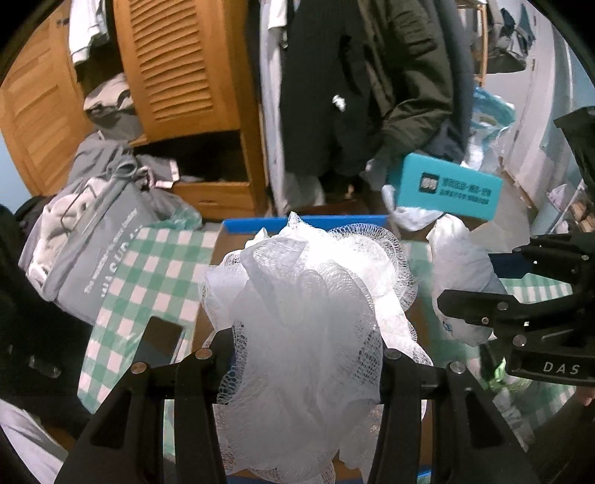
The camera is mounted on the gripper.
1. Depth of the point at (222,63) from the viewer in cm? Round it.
Around 42 centimetres.
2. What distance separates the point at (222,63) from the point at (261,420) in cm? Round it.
68 centimetres
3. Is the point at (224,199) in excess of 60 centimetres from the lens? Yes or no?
Yes
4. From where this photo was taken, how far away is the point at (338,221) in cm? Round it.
About 29 centimetres from the camera.
